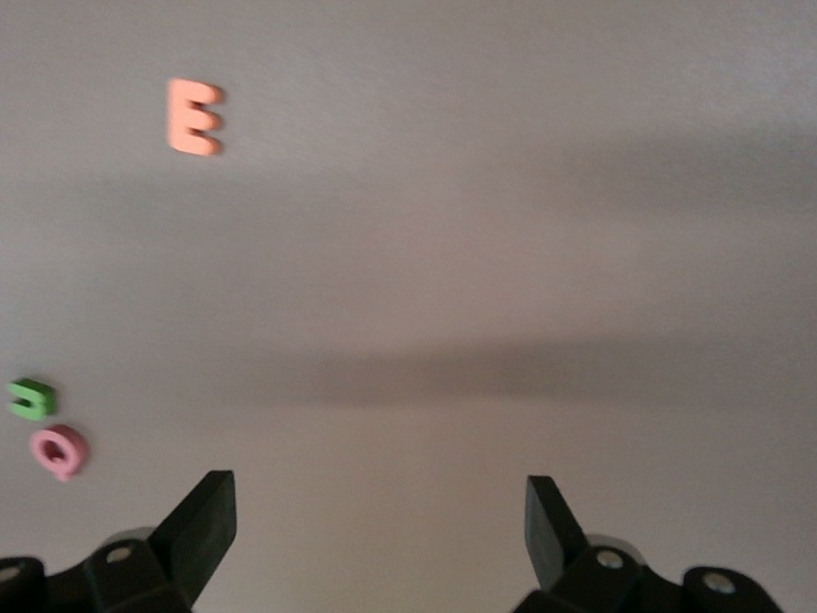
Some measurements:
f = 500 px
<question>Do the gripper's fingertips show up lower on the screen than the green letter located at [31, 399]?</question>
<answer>yes</answer>
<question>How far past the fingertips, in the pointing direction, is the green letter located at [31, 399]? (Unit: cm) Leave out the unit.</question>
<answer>14.1</answer>
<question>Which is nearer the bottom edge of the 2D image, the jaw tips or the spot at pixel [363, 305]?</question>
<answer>the jaw tips</answer>
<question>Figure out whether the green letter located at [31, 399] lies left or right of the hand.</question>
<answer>left</answer>
